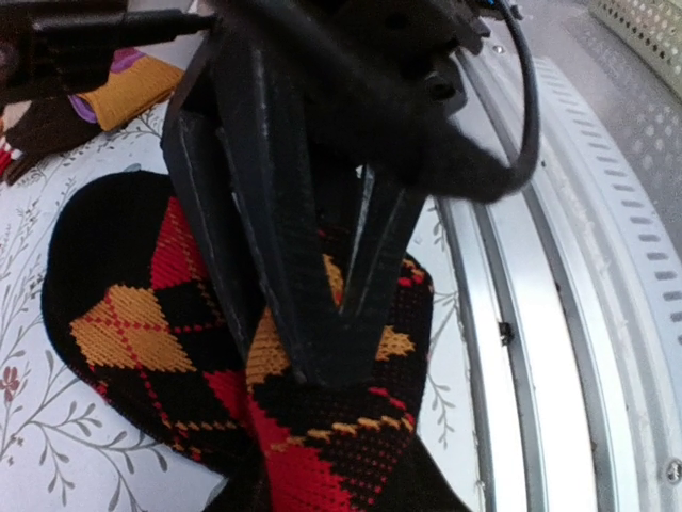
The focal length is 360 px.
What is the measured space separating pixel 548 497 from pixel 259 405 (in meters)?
0.098

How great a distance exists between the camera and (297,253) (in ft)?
0.219

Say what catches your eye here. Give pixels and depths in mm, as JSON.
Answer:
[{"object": "metal rail", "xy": [533, 320], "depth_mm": 119}, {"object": "socks", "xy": [128, 320], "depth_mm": 108}]

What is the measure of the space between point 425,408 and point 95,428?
0.377 feet

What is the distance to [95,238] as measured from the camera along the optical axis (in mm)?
121

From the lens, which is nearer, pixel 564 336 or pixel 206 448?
pixel 206 448

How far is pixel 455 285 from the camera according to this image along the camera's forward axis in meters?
0.129

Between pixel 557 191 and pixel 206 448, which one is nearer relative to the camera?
pixel 206 448

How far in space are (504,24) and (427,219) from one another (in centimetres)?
26.1

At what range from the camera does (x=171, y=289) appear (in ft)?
0.380

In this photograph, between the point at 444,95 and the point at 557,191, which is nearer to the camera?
the point at 444,95

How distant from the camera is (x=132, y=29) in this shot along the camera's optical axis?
6.8 centimetres

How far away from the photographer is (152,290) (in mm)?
116

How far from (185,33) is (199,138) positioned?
0.032 metres

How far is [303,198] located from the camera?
68 mm

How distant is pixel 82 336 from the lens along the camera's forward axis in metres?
0.101

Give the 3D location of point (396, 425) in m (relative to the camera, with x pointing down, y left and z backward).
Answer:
(0.034, -0.012, -0.066)

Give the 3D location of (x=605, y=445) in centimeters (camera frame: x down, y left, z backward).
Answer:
(6.8, -9.4, -9.0)
